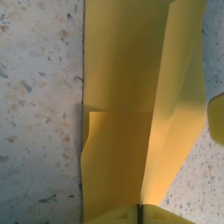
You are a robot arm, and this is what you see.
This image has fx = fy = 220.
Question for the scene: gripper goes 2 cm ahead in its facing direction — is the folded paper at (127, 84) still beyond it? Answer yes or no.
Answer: yes
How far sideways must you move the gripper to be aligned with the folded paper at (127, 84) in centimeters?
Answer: left 0.7 cm
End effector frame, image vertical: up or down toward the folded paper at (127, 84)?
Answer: up
